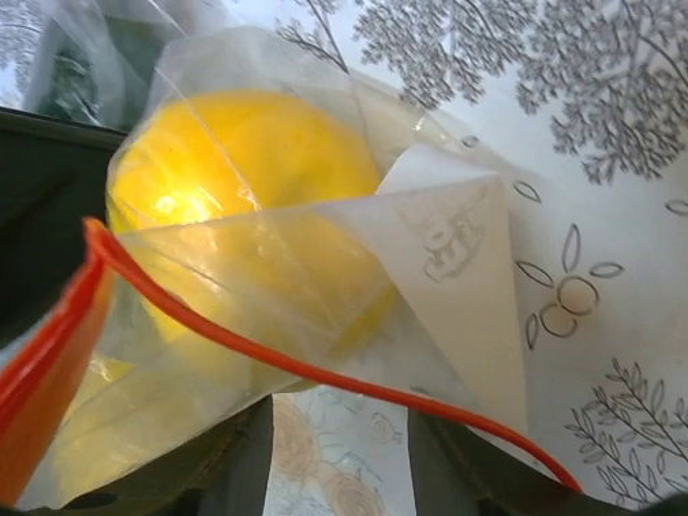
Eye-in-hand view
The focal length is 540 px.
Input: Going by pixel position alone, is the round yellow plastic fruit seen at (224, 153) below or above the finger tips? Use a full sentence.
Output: The round yellow plastic fruit seen at (224, 153) appears above the finger tips in the image.
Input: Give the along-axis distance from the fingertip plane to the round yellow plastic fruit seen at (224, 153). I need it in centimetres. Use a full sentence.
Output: The approach-axis offset between the TCP and the round yellow plastic fruit seen at (224, 153) is 2.3cm.
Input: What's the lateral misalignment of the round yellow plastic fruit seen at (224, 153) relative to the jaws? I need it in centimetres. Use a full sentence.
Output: Laterally, the round yellow plastic fruit seen at (224, 153) lies away from the gripper tips by 2.5cm left.
